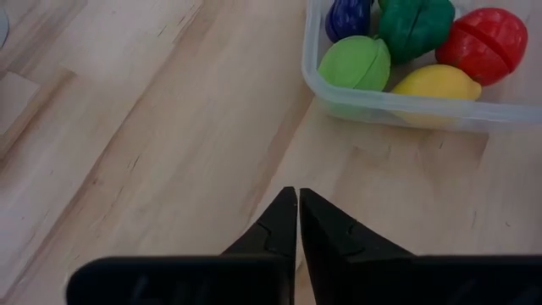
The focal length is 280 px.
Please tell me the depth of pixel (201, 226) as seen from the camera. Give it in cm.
21.1 cm
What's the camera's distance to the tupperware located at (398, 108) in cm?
16.1 cm
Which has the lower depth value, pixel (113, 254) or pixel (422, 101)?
pixel (422, 101)
